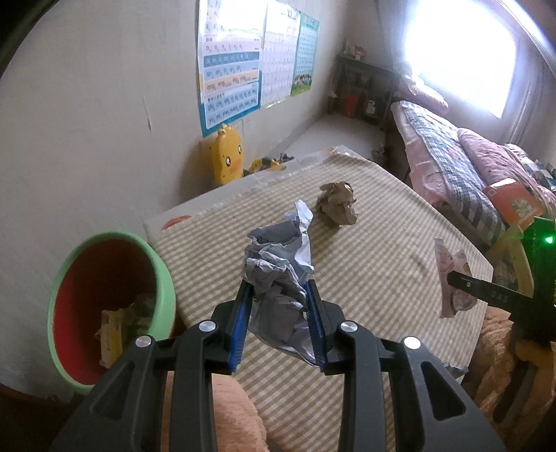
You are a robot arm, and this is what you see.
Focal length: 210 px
Estimate the camera's range to the surface at column 331, row 367. (Unit: mm) 63 mm
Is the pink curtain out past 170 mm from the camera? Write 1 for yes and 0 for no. I don't see a pink curtain.
The green-rimmed red trash bin at column 104, row 303 and the surface at column 324, row 128: distance (mm)? 1921 mm
